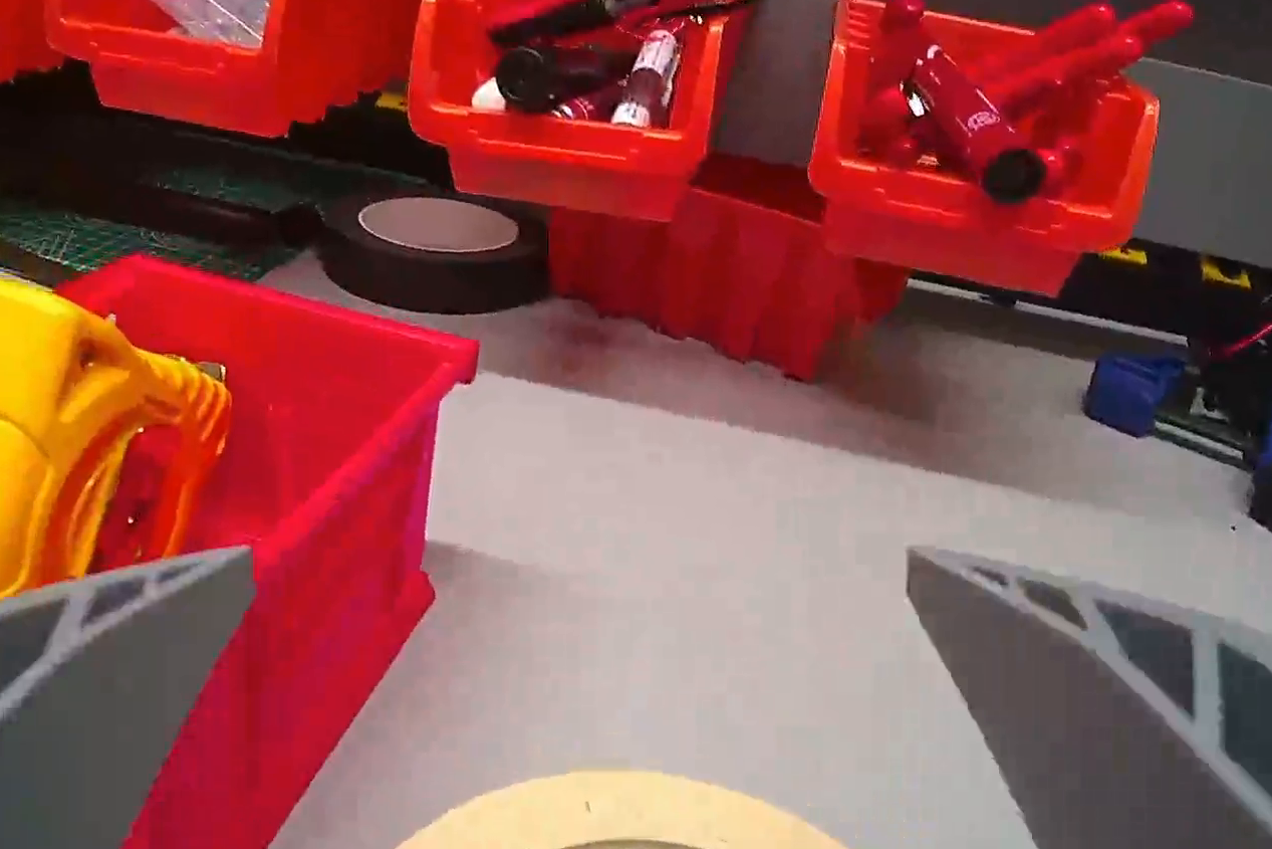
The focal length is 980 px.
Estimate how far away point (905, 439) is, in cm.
38.9
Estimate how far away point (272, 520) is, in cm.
27.3
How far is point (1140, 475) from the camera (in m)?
0.385
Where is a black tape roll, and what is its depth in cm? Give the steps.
Position in the image: (433, 255)
Opposite edges: (317, 249), (546, 258)
Apparent size = sqrt((546 - 317)**2 + (258 - 249)**2) = 229 px
Physical size ~ 10.7 cm
Depth = focal length * physical size / apparent size = 980 * 10.7 / 229 = 45.8 cm
